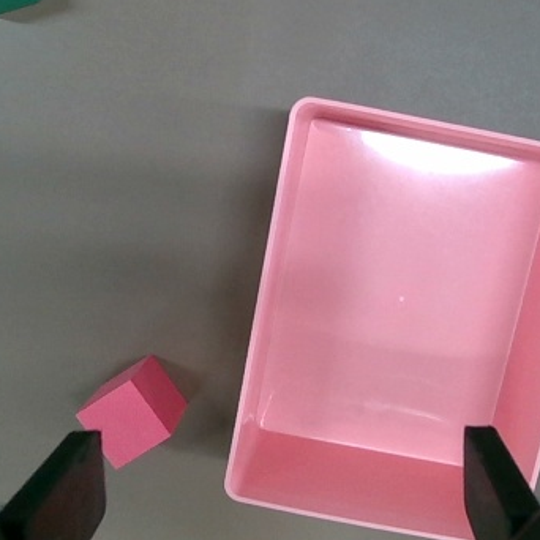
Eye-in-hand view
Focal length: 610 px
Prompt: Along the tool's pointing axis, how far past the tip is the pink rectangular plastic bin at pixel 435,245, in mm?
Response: 381 millimeters

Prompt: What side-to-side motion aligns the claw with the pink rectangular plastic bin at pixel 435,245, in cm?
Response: Right by 11.3 centimeters

